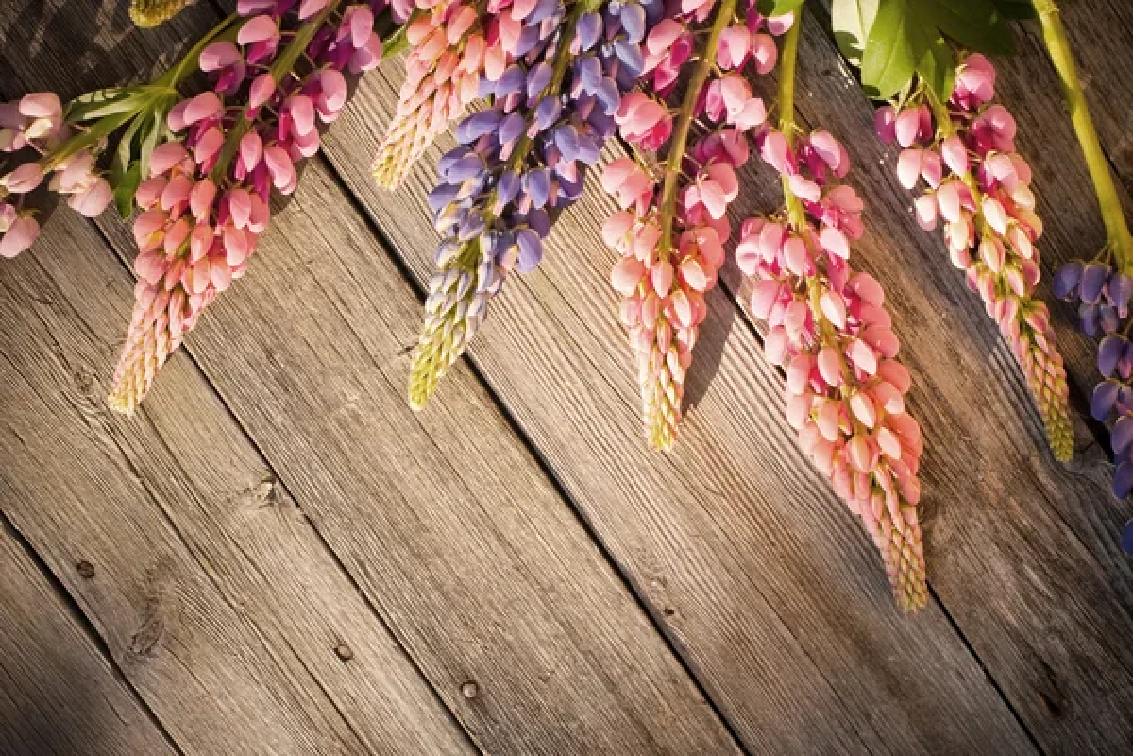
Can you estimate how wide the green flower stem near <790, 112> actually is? 0.6 cm or so.
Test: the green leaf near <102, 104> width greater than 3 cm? No
